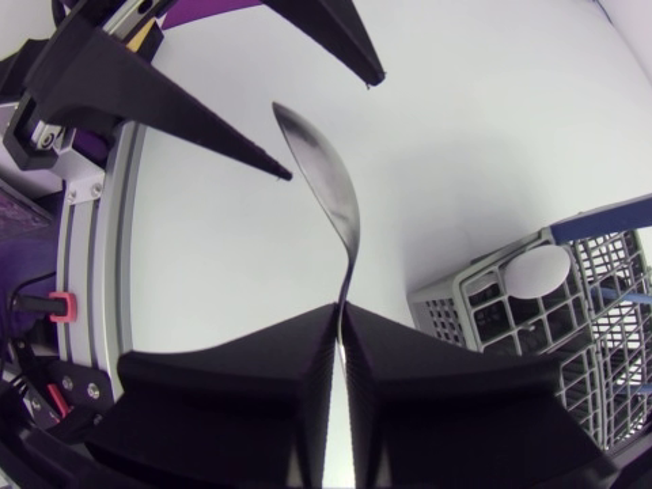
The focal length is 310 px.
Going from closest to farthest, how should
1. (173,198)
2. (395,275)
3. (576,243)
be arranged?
(576,243)
(395,275)
(173,198)

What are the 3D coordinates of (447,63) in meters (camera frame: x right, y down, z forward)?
(0.137, -0.207, 0.289)

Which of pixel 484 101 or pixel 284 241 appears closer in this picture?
pixel 284 241

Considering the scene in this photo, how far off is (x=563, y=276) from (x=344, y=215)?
0.087 meters

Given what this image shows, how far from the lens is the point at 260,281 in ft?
0.822

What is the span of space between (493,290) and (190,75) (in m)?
0.369

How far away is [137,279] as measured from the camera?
0.256m

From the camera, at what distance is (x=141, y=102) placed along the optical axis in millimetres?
66

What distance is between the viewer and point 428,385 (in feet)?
0.123

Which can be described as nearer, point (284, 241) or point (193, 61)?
point (284, 241)

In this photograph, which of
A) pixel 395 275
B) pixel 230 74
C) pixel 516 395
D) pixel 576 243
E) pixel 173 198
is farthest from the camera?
pixel 230 74

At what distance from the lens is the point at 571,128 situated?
0.268 meters

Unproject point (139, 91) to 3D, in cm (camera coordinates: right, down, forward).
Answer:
(-5.1, -4.0, 6.4)

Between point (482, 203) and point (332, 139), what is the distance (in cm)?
15.1

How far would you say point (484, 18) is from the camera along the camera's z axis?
30.7 centimetres

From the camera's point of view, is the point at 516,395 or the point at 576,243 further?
the point at 576,243

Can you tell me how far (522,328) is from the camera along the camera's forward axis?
0.391 ft

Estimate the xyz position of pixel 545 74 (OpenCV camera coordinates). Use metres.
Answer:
(0.288, -0.223, 0.285)

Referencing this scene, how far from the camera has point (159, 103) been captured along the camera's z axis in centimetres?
6.8

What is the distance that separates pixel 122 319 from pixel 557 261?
31.8cm

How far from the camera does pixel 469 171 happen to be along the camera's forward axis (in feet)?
0.856

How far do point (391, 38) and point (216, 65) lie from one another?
20.9 cm

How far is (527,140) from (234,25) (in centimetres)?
38.5
